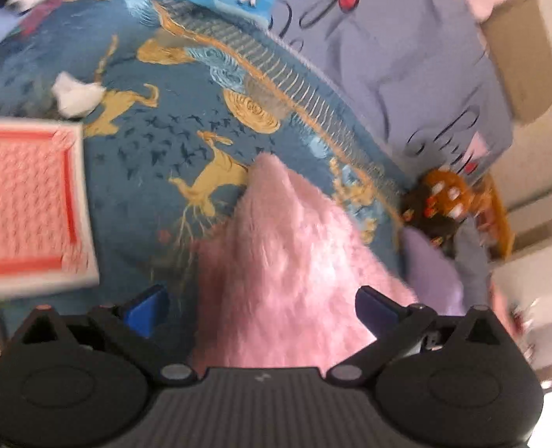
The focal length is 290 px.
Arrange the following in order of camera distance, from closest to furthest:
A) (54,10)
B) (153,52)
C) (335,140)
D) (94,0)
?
(54,10), (94,0), (153,52), (335,140)

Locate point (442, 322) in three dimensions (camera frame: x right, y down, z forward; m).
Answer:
(0.059, 0.034, 0.088)

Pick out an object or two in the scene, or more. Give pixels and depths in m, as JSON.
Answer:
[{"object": "blue patterned bedspread", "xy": [149, 165], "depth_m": 0.224}, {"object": "fluffy pink garment", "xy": [285, 258], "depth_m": 0.194}, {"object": "red-and-white patterned box", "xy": [20, 204], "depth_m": 0.123}, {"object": "crumpled white tissue", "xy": [76, 95], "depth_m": 0.215}]

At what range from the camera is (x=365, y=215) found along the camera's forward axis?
0.479 metres

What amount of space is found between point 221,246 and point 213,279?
0.091 feet

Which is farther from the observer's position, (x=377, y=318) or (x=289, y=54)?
(x=289, y=54)

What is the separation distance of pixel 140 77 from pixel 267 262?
0.248 meters

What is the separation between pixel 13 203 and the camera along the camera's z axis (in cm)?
12.0

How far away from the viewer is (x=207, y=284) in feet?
0.703

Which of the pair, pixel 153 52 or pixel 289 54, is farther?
pixel 289 54

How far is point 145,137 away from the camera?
0.771ft

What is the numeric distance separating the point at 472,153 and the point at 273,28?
2.072 feet

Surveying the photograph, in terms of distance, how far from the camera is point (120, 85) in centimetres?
25.4

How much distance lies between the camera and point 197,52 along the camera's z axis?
33.9cm

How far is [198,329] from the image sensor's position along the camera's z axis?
20.1 cm

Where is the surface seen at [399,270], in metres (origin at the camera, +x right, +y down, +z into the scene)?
(0.238, 0.089, 0.535)

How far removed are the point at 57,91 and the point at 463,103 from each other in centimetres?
81.0

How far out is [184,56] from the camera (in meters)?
0.324
